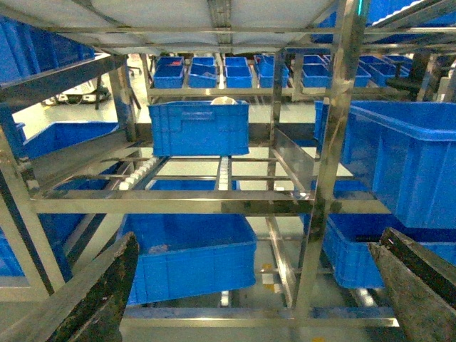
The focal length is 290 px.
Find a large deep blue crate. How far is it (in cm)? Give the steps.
Pixel: (189, 127)
Edges: (152, 128), (248, 128)
Size in pixels = 248 - 152 = 96 px
Actual size: about 29.9 cm
Depth = focal length * actual size / size in pixels = 290 * 29.9 / 96 = 90.3 cm
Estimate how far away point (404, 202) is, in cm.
49.4
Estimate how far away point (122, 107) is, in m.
1.230
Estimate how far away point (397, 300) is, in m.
0.094
